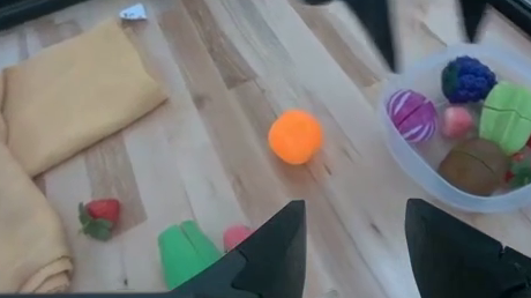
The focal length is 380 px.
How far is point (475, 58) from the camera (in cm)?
39.7
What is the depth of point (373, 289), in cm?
32.1
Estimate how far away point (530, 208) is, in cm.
34.8
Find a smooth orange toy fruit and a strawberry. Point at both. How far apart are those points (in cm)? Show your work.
Smooth orange toy fruit: at (294, 133), depth ≈ 35.7 cm
Strawberry: at (97, 214), depth ≈ 34.7 cm
Gap across the image ≈ 19.8 cm
Depth gap = 35.7 − 34.7 = 1.0 cm
Total distance = √(gap across the image² + depth gap²) = √(19.8² + 1.0²) = 19.8 cm
